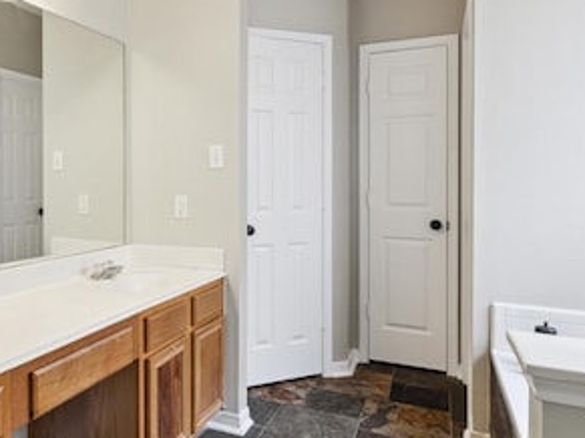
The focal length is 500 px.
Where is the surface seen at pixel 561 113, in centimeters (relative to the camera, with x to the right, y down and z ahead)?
(107, -46, 246)

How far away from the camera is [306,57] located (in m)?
3.18

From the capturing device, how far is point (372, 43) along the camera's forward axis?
3.53 m

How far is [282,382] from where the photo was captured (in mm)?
3183

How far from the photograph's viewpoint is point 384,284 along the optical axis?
143 inches

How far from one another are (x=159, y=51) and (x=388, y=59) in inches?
65.1

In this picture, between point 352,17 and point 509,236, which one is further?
point 352,17

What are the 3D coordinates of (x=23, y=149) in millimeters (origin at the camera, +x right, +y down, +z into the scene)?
(-1074, -276, 1807)

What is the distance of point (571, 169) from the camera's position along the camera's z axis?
8.10 ft

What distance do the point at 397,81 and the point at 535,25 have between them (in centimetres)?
111

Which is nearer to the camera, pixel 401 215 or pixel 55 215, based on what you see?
pixel 55 215

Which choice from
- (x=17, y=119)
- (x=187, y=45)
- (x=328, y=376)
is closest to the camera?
(x=17, y=119)

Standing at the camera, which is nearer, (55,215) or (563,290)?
(55,215)

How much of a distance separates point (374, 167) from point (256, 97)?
101 centimetres

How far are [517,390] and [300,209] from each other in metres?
1.44

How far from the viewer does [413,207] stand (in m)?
3.53

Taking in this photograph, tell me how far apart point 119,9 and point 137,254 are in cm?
128

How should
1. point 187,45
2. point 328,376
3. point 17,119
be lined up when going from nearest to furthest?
1. point 17,119
2. point 187,45
3. point 328,376

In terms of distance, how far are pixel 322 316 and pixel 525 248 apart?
4.07 ft

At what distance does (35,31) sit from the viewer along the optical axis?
1826 mm

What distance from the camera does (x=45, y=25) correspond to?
1872 millimetres

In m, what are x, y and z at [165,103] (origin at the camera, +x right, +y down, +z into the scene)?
(-0.66, -0.59, 2.47)

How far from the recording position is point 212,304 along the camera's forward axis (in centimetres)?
232
